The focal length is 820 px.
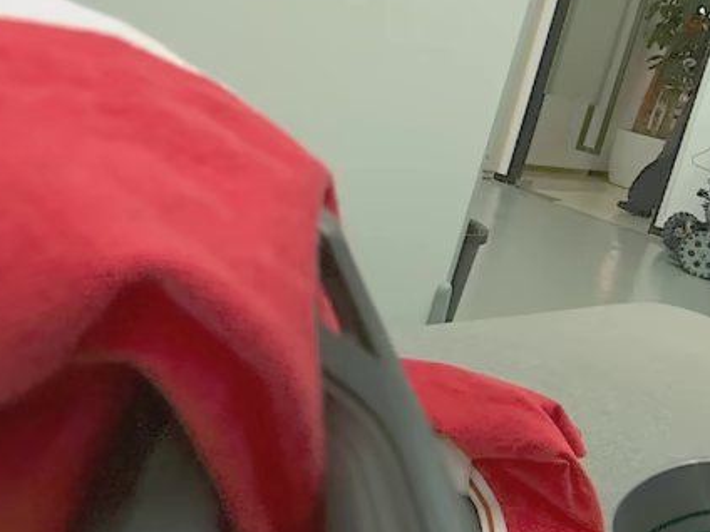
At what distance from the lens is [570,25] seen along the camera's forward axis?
15.481ft

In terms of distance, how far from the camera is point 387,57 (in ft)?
4.172

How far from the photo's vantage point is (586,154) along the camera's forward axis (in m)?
4.912

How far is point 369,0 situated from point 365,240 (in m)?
0.394

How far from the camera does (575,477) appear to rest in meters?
0.528

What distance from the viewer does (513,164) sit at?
15.799 feet

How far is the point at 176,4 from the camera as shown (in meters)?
0.943

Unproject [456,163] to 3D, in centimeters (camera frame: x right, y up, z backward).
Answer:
(18.5, 19.1, -152.5)

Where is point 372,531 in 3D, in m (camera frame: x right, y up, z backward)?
(0.001, -0.020, -0.064)

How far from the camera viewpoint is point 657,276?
3.666m

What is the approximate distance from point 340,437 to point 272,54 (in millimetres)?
1064

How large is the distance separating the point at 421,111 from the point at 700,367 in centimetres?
59.2

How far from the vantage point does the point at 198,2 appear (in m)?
0.965

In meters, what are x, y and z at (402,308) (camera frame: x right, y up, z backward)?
(0.087, -0.075, -1.555)

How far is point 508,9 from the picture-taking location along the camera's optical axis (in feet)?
4.839
